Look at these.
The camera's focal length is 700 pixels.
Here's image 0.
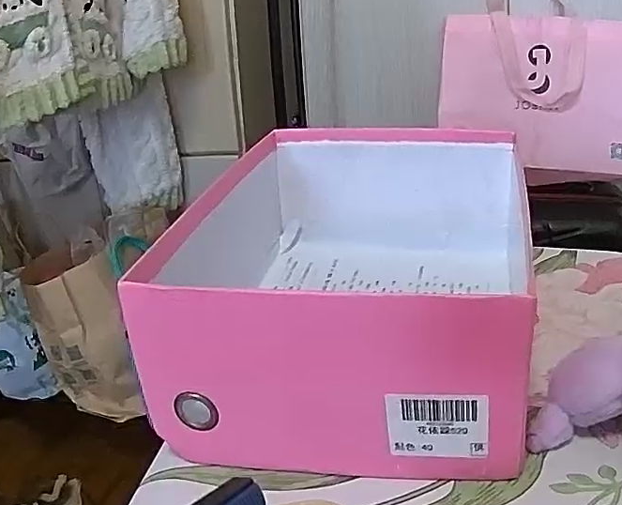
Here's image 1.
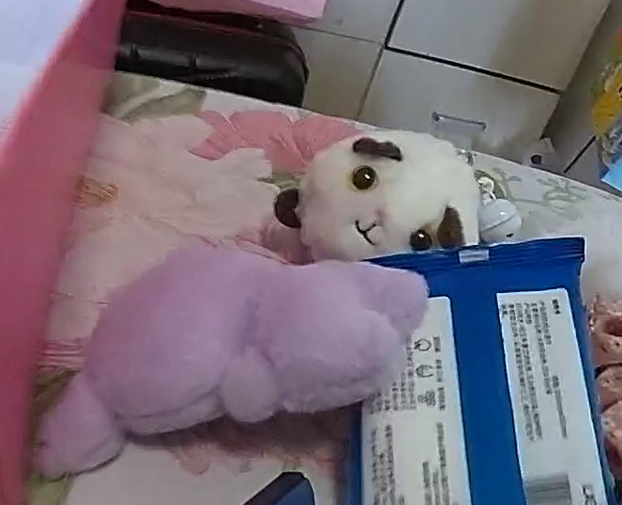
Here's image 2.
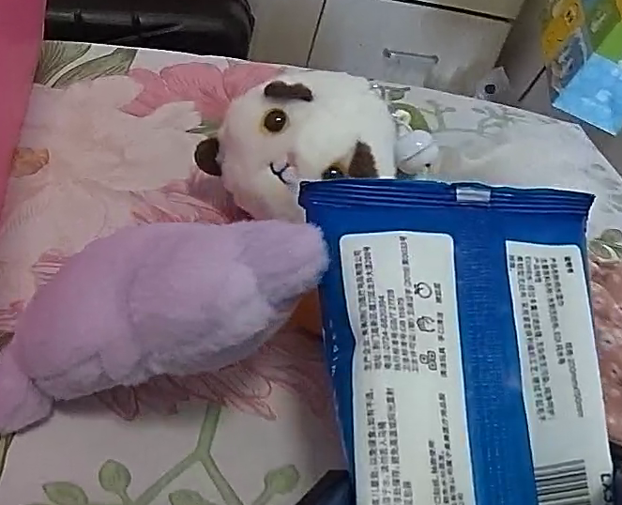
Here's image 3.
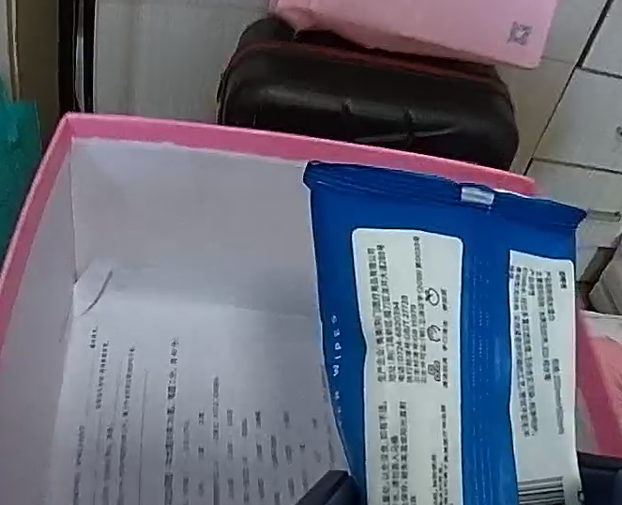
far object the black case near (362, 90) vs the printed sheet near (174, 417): the black case
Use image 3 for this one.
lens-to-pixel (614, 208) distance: 121.0 centimetres
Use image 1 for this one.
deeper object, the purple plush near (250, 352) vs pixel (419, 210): pixel (419, 210)
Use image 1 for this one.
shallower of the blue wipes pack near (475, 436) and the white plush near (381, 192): the blue wipes pack
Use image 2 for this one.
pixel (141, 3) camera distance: 81.1 centimetres
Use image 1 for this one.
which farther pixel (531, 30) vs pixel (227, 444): pixel (531, 30)
